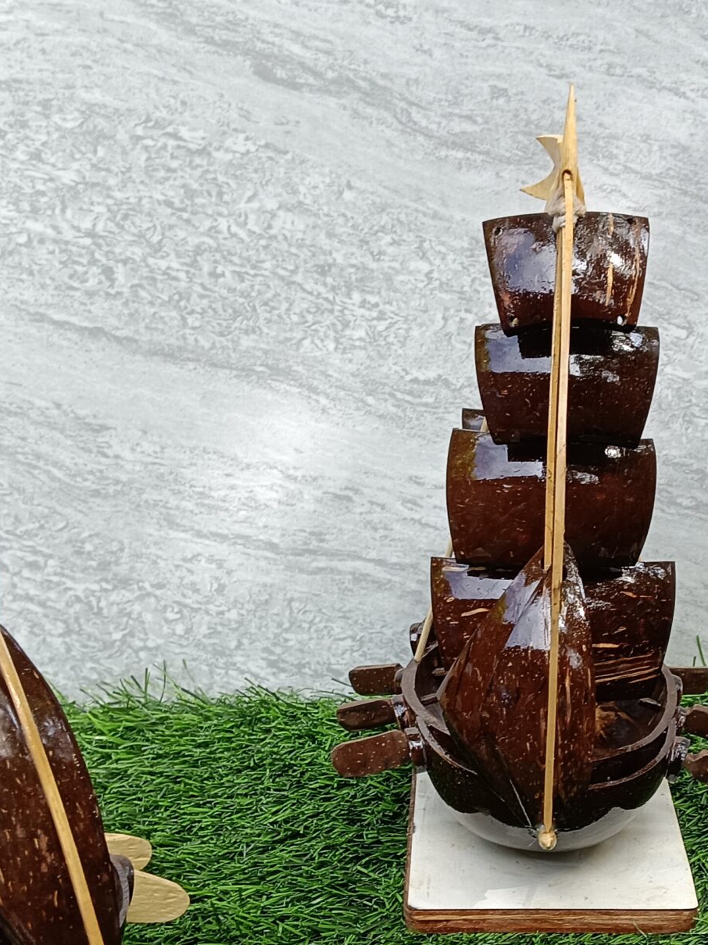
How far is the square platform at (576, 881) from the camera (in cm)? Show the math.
Opposite edges: (406, 854), (686, 856)
True size ≈ 12.7 cm
Apparent size = √((686 − 406)² + (856 − 854)²) = 280 px
Focal length ≈ 1500 px
Distance = focal length × true size / apparent size = 1500 × 12.7 / 280 = 68.0 cm
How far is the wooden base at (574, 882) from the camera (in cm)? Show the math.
Opposite edges: (407, 854), (690, 869)
True size ≈ 12.9 cm
Apparent size = √((690 − 407)² + (869 − 854)²) = 283 px
Distance = focal length × true size / apparent size = 1500 × 12.9 / 283 = 68.4 cm
